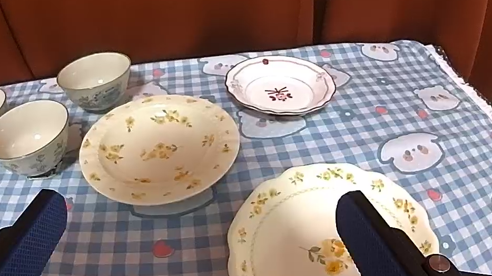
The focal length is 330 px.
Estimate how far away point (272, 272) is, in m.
0.273
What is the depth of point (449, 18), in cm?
55.8
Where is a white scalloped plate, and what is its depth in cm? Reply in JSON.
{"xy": [274, 85], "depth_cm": 54.0}
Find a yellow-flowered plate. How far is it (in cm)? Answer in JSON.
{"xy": [159, 149], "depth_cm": 43.1}
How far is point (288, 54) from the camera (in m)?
0.619
